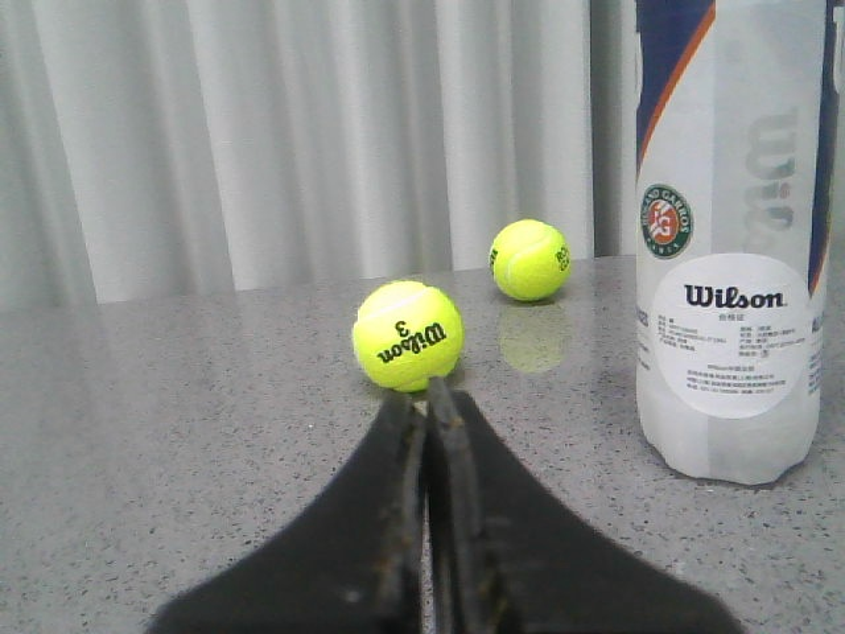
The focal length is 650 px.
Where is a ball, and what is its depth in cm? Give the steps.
Location: (409, 326)
Opposite edges: (356, 320), (459, 352)
Apparent size = √((459 - 356)² + (352 - 320)²) = 108 px
Real size ≈ 6.4 cm
Distance from the camera = focal length · real size / apparent size = 650 · 6.4 / 108 = 38.5 cm
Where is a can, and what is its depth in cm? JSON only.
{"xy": [737, 75], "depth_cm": 22.9}
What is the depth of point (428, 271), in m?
0.701
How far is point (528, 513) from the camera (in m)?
0.074
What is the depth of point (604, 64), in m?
0.637
